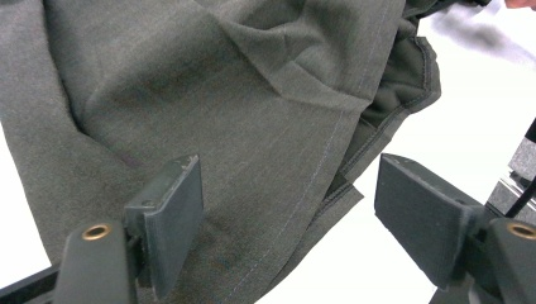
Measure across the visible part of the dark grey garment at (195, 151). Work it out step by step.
Physical size ≈ 23.8 cm
Edges: (12, 151), (379, 151)
Apparent size = 379 - 12 = 367 px
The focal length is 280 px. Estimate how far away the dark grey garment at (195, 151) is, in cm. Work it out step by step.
Depth = focal length * physical size / apparent size = 280 * 23.8 / 367 = 18.2 cm
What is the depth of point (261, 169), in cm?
17.9
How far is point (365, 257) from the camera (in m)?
0.181
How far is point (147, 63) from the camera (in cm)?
17.5
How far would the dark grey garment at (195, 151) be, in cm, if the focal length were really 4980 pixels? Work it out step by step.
Depth = focal length * physical size / apparent size = 4980 * 23.8 / 367 = 323.0 cm
